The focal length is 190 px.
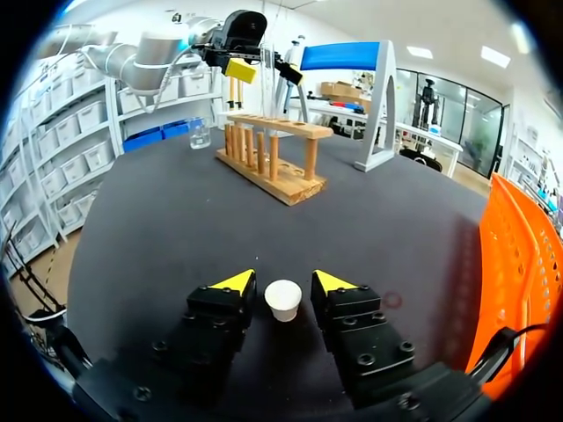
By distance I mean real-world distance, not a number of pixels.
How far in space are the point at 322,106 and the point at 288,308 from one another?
2.355 meters

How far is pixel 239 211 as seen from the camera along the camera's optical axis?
0.209m

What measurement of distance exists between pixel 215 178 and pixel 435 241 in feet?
1.046

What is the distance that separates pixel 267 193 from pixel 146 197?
7.75 inches

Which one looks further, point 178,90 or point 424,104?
point 424,104

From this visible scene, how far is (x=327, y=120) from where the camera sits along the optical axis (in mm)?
3182

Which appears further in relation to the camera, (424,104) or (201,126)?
(424,104)

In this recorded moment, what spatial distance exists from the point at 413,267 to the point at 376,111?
0.264 m

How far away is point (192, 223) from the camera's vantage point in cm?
18.8

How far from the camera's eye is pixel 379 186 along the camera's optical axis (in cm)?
26.5

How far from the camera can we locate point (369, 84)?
3.831m

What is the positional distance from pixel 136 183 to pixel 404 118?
6281 mm

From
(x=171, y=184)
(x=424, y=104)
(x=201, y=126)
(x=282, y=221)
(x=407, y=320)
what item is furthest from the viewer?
(x=424, y=104)

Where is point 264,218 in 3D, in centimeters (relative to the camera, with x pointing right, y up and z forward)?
(-2.3, -1.4, 19.9)

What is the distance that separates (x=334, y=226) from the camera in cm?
18.8

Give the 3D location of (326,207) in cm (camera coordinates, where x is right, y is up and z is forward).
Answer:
(4.9, -0.3, 21.5)

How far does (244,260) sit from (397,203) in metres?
0.208

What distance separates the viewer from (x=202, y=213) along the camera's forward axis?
0.205 meters

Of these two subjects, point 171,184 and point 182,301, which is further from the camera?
point 171,184

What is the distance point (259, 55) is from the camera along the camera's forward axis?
0.782 feet

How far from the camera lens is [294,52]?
344 millimetres

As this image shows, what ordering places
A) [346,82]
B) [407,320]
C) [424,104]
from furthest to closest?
1. [346,82]
2. [424,104]
3. [407,320]

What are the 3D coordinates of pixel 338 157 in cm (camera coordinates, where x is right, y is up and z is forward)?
(11.0, 10.0, 36.9)
